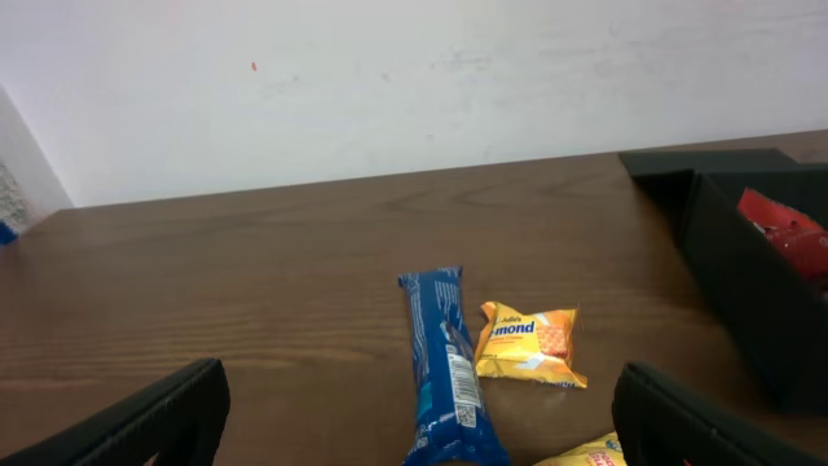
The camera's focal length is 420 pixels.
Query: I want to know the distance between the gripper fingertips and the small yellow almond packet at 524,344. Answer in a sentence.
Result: The small yellow almond packet at 524,344 is located 0.201 m from the end effector's fingertips.
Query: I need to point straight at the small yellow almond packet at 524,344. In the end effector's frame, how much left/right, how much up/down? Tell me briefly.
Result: Move the gripper 0.072 m right and 0.116 m down.
